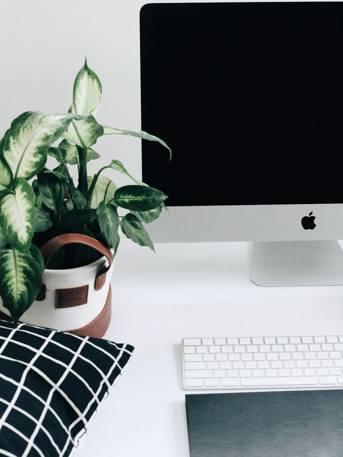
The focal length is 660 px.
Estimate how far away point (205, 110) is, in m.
0.97
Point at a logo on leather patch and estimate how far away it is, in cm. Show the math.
Location: (71, 297)
Edge pixels: (55, 301), (87, 292)
Size in pixels = √((87 − 55)² + (301 − 292)²) = 33 px
Physical size ≈ 4.4 cm
Depth = focal length × physical size / size in pixels = 660 × 4.4 / 33 = 88.0 cm
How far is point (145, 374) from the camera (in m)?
0.90
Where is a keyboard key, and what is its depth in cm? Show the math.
Location: (278, 381)
Edge pixels: (240, 381), (316, 381)
Size in pixels = 316 − 240 = 76 px
Physical size ≈ 9.9 cm
Depth = focal length × physical size / size in pixels = 660 × 9.9 / 76 = 86.0 cm
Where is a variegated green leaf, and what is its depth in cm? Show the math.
Location: (135, 134)
Edge pixels: (104, 127), (171, 149)
Size in pixels = √((171 − 104)² + (149 − 127)²) = 71 px
Physical size ≈ 8.8 cm
Depth = focal length × physical size / size in pixels = 660 × 8.8 / 71 = 81.8 cm
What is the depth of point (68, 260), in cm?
89.2
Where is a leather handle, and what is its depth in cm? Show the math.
Location: (80, 240)
Edge pixels: (41, 253), (112, 256)
Size in pixels = √((112 − 41)² + (256 − 253)²) = 71 px
Physical size ≈ 8.9 cm
Depth = focal length × physical size / size in pixels = 660 × 8.9 / 71 = 82.7 cm
